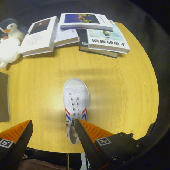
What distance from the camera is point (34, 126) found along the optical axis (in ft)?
0.67

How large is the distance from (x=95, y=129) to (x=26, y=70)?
0.27 metres

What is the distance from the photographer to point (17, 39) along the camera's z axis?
0.20 m

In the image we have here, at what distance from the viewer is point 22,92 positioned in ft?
0.74

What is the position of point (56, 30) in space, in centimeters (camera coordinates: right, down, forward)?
(-7.2, -20.0, 22.3)

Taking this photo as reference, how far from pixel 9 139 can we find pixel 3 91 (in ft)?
0.85

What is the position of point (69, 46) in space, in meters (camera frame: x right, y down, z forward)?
(-0.042, -0.146, 0.263)

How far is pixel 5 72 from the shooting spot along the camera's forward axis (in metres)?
0.24

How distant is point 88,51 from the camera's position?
24.8 centimetres

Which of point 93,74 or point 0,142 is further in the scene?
point 93,74

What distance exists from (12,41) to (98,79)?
32.0cm

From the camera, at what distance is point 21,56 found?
25.7 centimetres

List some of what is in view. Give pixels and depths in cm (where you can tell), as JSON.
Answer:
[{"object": "white sneaker", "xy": [75, 101]}, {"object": "round wooden table", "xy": [115, 93]}, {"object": "plush penguin", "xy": [10, 41], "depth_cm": 18.8}]

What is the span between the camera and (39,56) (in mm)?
253

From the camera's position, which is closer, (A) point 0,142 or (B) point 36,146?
(A) point 0,142

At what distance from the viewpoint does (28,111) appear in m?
0.21

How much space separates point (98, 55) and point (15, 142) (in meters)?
0.29
